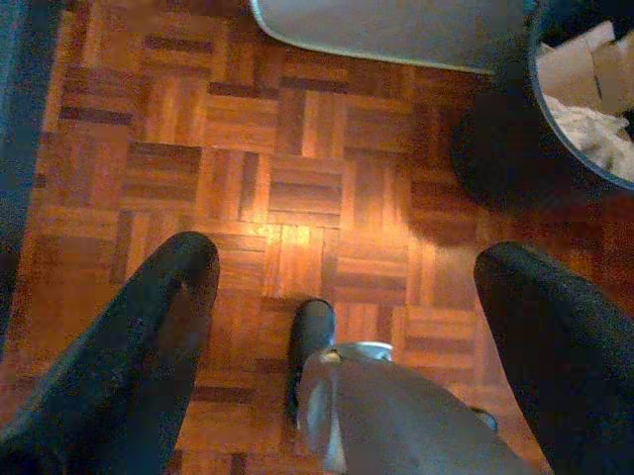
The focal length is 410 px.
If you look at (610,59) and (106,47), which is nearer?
(610,59)

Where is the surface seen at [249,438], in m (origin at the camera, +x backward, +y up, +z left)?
(-0.600, -0.300, 0.107)

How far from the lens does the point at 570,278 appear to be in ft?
0.244

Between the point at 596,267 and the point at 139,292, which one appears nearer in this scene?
the point at 139,292

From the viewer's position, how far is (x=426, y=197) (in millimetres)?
673

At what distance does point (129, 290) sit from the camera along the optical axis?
0.070 meters

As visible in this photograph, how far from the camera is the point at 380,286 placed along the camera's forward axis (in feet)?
2.144

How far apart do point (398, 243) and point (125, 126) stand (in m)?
0.480

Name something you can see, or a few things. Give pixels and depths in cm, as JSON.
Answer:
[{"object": "bin", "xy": [584, 99], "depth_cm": 50.0}, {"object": "parquet floor", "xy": [198, 148], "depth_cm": 64.1}]

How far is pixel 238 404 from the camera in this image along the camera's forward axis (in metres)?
0.605

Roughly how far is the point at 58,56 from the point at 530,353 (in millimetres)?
791

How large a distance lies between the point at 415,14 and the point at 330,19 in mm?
121

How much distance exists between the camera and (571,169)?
41.3 centimetres

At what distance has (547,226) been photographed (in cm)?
68.5

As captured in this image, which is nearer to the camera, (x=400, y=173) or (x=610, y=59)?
(x=610, y=59)

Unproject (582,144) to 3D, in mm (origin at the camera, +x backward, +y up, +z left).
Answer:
(-486, 117, -323)

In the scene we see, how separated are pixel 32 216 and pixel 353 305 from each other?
513 millimetres

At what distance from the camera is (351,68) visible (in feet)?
2.230
